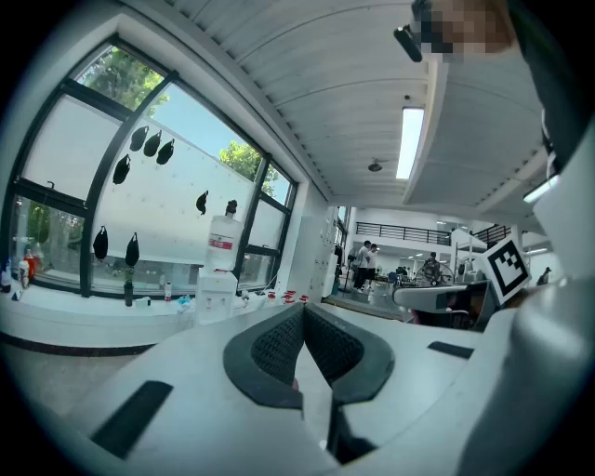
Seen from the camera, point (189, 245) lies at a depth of 128 centimeters.
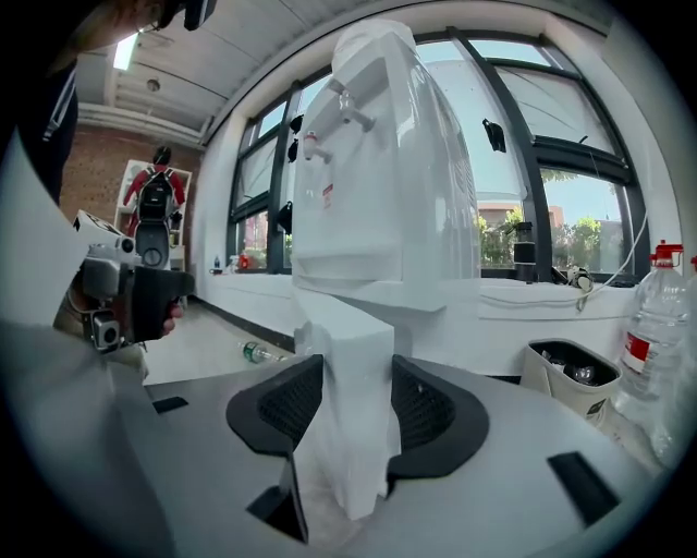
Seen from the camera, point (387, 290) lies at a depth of 15 centimeters.
